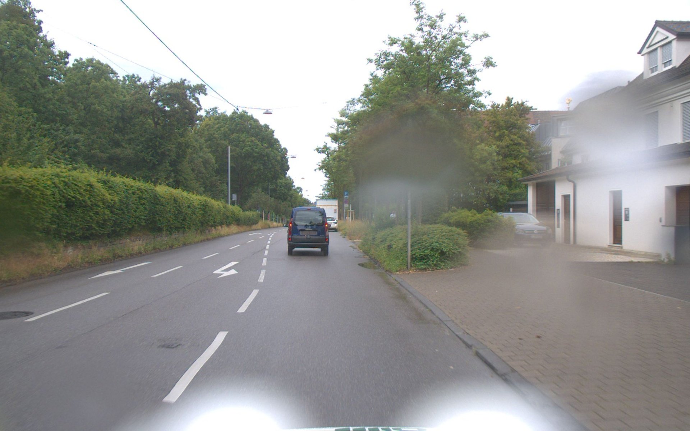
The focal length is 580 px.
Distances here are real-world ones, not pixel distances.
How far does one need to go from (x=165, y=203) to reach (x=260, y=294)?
1681 cm

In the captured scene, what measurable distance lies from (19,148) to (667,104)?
28.5 m

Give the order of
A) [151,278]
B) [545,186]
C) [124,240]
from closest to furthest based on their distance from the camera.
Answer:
[151,278]
[124,240]
[545,186]

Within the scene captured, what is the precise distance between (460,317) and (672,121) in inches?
719

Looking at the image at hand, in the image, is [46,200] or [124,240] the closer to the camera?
[46,200]

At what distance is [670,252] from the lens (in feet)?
55.2

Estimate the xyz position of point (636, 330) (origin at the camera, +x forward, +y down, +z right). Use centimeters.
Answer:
(693, 135, 342)

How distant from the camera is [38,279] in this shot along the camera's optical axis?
15.0 metres

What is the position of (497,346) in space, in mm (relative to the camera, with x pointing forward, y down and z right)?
(6549, 1444, 1659)

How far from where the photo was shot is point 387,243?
1978 centimetres

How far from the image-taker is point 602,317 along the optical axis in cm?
782

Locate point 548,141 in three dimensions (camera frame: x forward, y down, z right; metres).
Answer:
(44.40, -5.13, 15.16)

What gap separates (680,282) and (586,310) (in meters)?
4.90

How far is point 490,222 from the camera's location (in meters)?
22.0

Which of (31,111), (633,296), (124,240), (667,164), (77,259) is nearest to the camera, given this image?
(633,296)

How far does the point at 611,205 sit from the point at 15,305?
2220cm

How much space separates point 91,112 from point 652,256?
38069 millimetres

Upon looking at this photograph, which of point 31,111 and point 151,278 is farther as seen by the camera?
point 31,111

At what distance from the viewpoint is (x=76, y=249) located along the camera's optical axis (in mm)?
18251

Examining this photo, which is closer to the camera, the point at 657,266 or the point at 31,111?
the point at 657,266

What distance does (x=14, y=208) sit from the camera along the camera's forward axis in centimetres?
1424

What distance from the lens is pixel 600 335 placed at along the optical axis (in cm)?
682

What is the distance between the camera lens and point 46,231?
16.8 meters
